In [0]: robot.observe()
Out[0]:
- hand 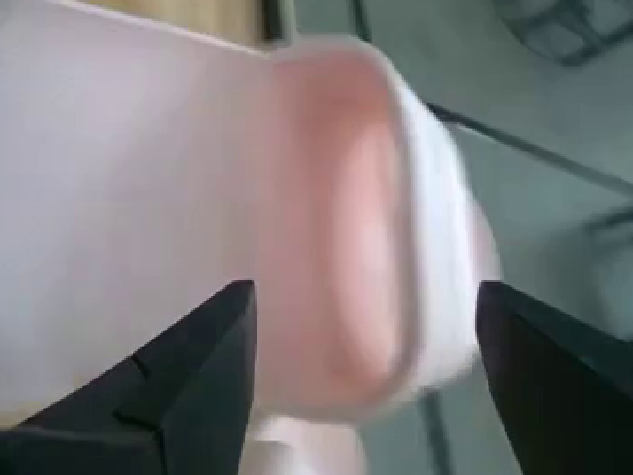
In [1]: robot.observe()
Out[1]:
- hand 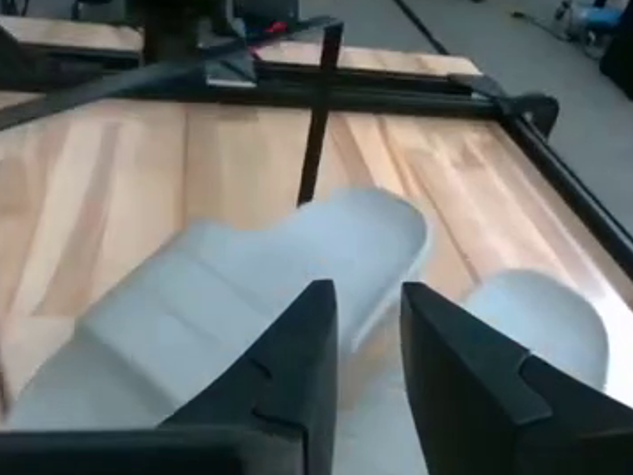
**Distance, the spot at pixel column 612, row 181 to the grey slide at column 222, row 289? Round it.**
2.6 metres

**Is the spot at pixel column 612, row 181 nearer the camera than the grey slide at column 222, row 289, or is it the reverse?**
The grey slide at column 222, row 289

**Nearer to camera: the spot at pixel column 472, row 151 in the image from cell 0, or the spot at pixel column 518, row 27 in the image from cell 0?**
The spot at pixel column 472, row 151 in the image from cell 0

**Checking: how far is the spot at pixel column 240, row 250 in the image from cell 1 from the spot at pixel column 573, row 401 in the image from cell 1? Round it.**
0.2 metres

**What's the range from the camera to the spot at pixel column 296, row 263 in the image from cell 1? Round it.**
0.3 metres

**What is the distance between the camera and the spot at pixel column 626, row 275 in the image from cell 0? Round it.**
2.9 metres

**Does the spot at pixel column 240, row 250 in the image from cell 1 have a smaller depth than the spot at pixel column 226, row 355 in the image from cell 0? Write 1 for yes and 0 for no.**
0

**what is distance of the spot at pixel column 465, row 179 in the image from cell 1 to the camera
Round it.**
0.5 metres

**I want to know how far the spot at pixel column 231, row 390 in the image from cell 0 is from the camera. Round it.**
0.1 metres

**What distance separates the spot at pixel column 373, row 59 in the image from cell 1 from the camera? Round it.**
0.7 metres

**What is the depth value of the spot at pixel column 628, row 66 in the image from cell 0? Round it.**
4.2 metres

